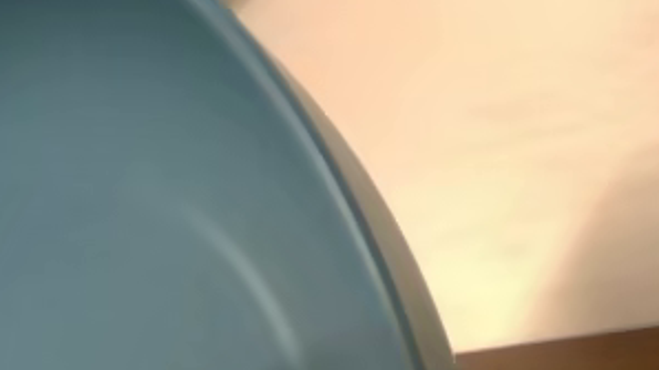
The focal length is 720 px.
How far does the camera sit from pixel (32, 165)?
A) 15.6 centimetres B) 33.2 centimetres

A)

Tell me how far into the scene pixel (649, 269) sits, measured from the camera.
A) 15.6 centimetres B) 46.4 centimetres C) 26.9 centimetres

B)

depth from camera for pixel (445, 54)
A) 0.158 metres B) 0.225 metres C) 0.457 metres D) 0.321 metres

C)

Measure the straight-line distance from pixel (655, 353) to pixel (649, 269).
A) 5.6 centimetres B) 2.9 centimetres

A)

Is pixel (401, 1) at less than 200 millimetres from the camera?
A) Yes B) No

B)

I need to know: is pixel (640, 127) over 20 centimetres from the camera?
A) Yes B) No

A)

